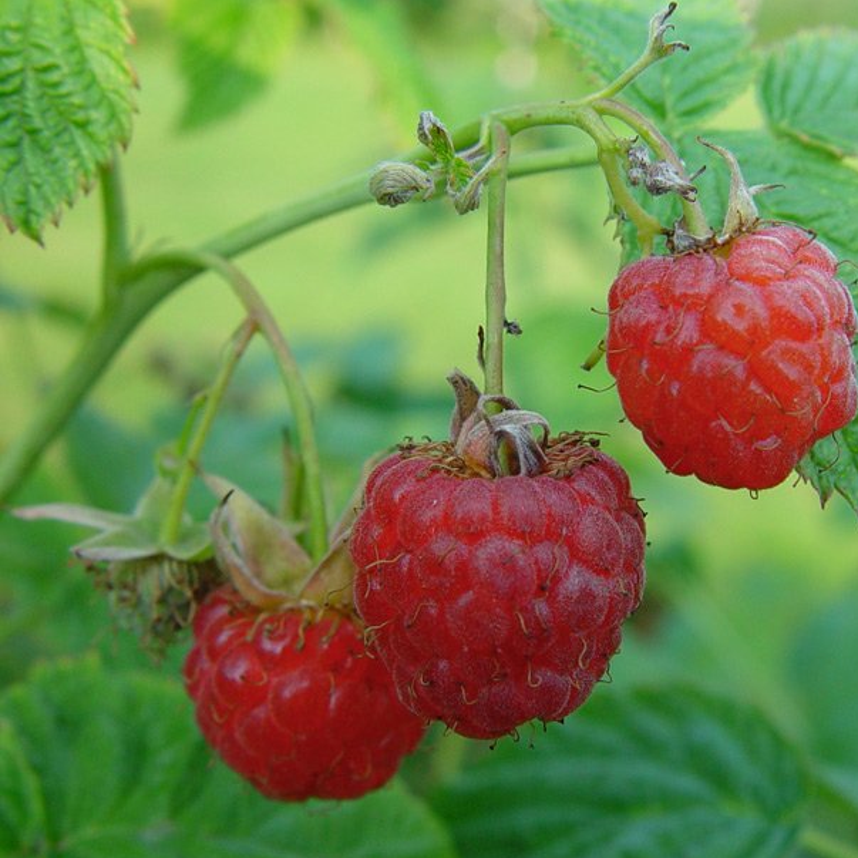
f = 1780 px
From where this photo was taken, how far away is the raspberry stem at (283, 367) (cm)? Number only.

13.1

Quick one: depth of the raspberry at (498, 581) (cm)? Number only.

11.7

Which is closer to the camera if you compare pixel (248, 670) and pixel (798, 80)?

pixel (248, 670)

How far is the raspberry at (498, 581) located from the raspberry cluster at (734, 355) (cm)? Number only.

2.1

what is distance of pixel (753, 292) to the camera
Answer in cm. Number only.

11.8

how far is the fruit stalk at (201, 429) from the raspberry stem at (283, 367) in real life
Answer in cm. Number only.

0.9

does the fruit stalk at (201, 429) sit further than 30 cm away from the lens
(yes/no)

no

